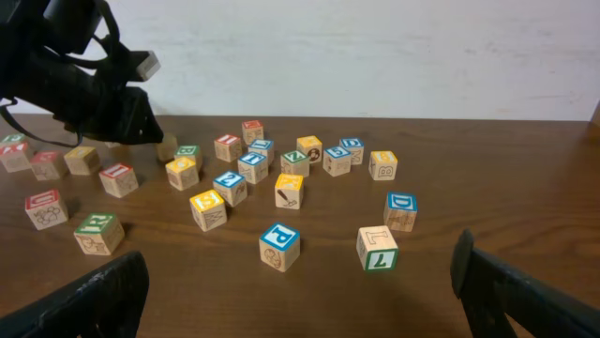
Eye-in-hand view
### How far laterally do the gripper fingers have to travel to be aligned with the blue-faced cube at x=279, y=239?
17mm to the left

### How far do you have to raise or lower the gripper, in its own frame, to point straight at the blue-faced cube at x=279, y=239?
110mm down

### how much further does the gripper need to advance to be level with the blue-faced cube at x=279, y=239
162mm

